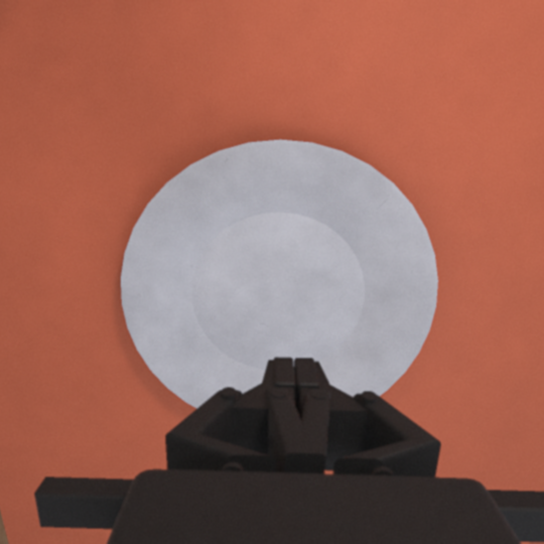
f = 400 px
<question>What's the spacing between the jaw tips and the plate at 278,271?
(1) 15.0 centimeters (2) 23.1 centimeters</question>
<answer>(1) 15.0 centimeters</answer>
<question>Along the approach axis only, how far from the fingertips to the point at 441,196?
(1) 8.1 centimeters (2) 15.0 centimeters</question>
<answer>(2) 15.0 centimeters</answer>
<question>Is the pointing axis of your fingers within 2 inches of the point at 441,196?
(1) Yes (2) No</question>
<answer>(2) No</answer>
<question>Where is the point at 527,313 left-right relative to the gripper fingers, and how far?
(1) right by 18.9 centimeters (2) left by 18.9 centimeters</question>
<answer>(1) right by 18.9 centimeters</answer>
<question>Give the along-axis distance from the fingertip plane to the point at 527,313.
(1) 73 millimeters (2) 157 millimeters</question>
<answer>(2) 157 millimeters</answer>
